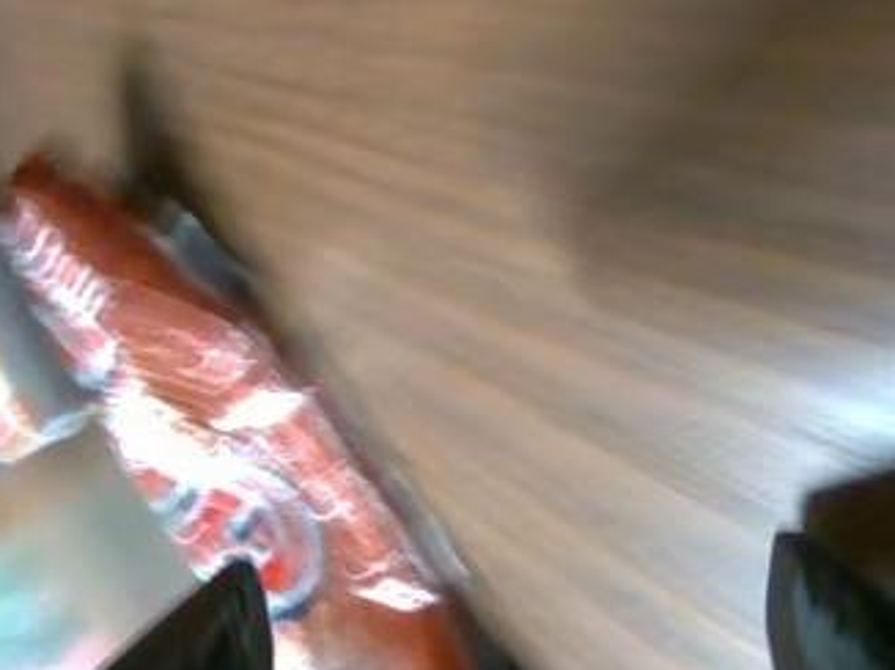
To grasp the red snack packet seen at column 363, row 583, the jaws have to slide left.
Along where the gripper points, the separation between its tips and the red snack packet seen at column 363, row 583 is 5.6 cm.
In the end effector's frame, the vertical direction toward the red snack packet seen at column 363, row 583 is down.
